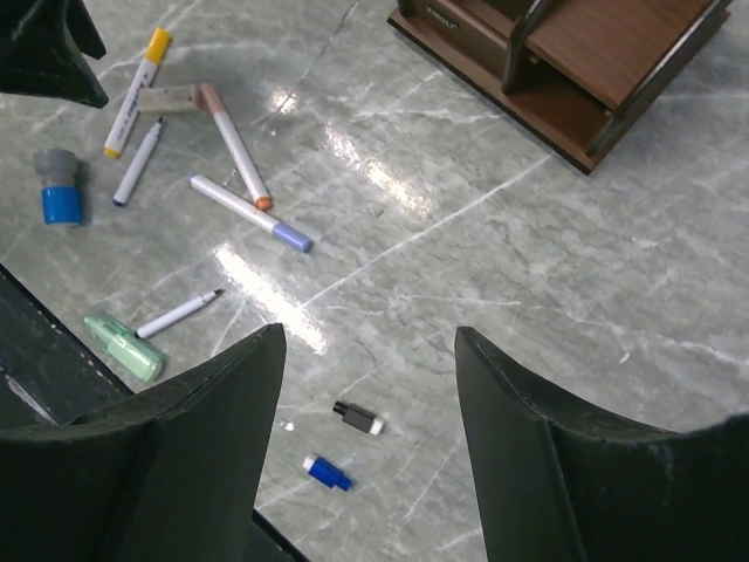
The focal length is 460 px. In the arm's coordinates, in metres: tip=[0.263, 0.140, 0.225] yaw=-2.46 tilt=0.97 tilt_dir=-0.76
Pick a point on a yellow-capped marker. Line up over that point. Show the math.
Yellow-capped marker: at (157, 47)
Spot straight below the gripper: (430, 323)
Error right in the picture ≈ -0.240 m
Error up in the picture ≈ 0.245 m
Picture right, in the arm's axes = (cos(yaw), sin(yaw)) = (cos(-2.46), sin(-2.46)) = (-0.777, -0.630)
Picture up, in the arm's axes = (-sin(yaw), cos(yaw)) = (0.630, -0.777)
Move = error right * picture right + error up * picture up = -0.240 * (-0.777, -0.630) + 0.245 * (0.630, -0.777) = (0.341, -0.039) m
New position = tip + move = (0.263, 0.140) + (0.341, -0.039) = (0.604, 0.101) m
Length of the move = sqrt(0.341^2 + (-0.039)^2) = 0.343 m
Lined up before the move (within 0.02 m)? 0.343 >= 0.02, so no
